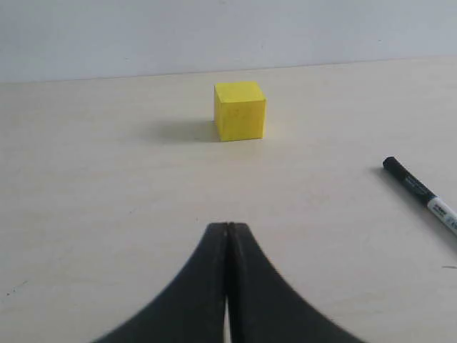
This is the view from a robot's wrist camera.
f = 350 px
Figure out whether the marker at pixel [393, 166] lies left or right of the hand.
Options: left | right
right
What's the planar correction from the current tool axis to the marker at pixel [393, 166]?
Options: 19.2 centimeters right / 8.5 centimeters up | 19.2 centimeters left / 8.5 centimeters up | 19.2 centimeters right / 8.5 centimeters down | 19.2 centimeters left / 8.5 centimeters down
19.2 centimeters right / 8.5 centimeters down
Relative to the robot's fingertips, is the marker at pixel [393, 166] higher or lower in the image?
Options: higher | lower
higher
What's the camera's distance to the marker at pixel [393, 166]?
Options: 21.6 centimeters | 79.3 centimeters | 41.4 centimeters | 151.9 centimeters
41.4 centimeters
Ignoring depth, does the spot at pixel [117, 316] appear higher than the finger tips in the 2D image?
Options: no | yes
no
